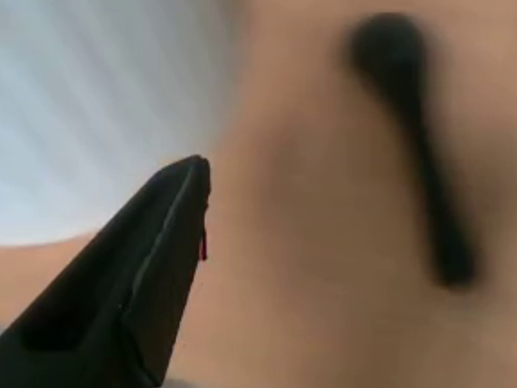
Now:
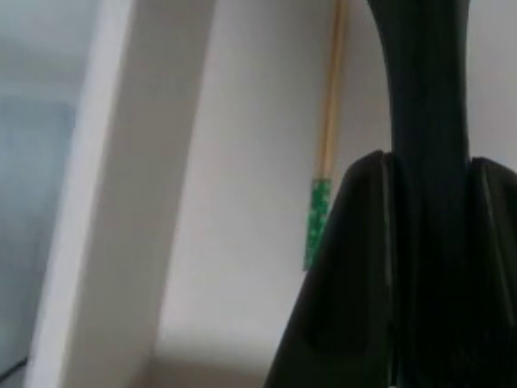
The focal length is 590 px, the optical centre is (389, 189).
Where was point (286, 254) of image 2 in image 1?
out of view
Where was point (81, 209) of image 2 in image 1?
out of view
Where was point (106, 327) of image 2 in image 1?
out of view
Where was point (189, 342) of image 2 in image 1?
out of view
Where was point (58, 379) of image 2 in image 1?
out of view
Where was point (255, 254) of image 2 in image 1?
out of view
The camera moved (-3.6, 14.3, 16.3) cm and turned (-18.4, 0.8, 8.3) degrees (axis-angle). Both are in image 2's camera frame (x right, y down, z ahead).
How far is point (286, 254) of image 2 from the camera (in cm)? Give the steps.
Same point in image 1: out of view, so can't triangulate
Depth by eye ≈ 46.0 cm
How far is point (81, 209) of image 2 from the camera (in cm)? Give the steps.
Same point in image 1: out of view, so can't triangulate
Depth by eye ≈ 32.3 cm
